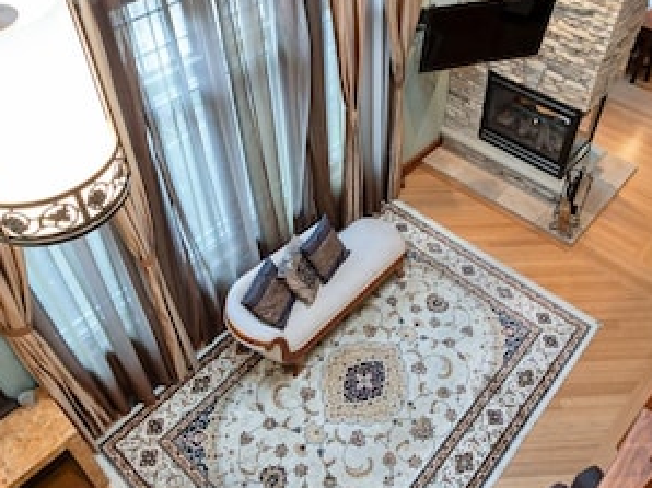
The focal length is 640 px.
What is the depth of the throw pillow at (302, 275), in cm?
372.9
